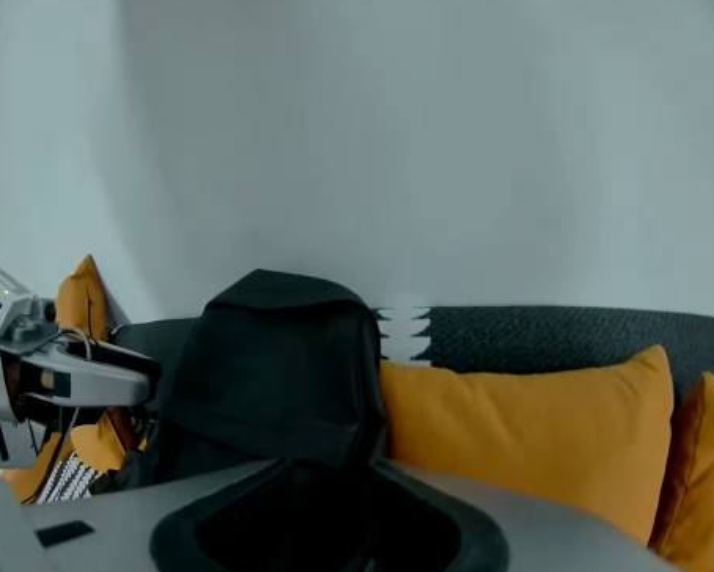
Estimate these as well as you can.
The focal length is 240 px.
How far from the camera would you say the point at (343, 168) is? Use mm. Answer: About 176 millimetres
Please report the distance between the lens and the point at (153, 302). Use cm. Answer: About 34.0 centimetres
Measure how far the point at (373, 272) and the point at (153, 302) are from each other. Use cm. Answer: About 39.8 centimetres
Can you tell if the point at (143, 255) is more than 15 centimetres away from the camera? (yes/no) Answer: Yes
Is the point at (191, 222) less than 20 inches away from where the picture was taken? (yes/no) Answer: Yes
